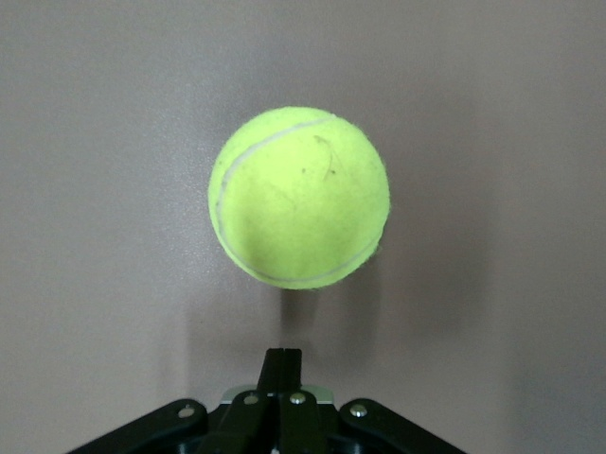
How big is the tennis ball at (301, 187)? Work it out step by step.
True size ≈ 6.1 cm
Endpoints: (270, 284), (327, 111)
Size in the image = √((327 - 270)² + (284 - 111)²) = 182 px
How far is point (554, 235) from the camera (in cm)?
17.1
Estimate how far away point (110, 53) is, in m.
0.155
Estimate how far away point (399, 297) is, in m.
0.170
